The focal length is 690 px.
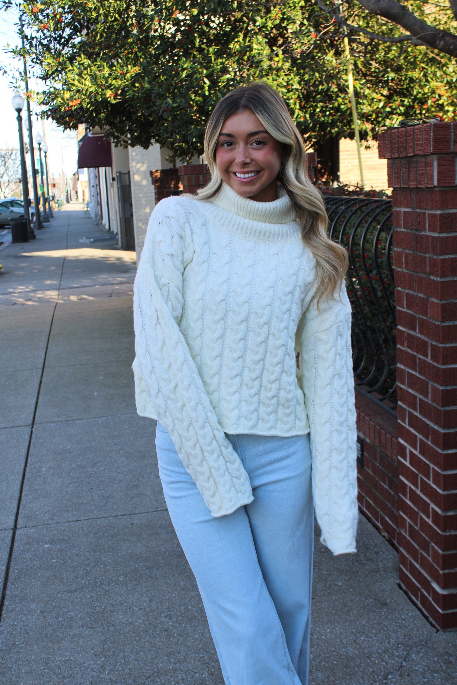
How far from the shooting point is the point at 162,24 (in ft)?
24.4

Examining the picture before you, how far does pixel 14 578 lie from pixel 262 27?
608 centimetres

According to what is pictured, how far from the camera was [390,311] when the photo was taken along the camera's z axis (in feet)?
11.6

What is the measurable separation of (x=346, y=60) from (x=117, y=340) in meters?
3.94

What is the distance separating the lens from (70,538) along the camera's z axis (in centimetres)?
352

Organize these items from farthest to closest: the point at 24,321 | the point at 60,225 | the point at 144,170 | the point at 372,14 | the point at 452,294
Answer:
the point at 60,225, the point at 144,170, the point at 24,321, the point at 372,14, the point at 452,294

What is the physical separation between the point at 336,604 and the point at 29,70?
25.8ft

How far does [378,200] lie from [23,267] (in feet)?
43.3

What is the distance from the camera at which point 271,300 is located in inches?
73.8

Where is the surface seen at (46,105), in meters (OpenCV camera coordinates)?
(-2.07, -2.71, 7.92)

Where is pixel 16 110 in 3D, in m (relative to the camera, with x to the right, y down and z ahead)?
(-6.89, -7.55, 22.55)

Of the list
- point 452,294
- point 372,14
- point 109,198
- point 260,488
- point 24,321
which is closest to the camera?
point 260,488

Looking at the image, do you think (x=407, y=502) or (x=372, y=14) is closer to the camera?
(x=407, y=502)

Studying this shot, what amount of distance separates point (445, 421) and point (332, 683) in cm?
100

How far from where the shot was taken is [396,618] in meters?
2.77

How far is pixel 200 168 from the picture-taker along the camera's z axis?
20.6 feet

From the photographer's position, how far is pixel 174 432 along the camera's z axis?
70.0 inches

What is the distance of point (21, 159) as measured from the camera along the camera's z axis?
2366cm

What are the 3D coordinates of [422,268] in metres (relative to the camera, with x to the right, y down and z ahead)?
(0.73, -0.28, 2.60)

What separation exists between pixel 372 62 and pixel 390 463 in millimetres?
6282

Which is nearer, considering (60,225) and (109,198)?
(109,198)

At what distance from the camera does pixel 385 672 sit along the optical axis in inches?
97.3

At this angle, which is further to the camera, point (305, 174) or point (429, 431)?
point (429, 431)
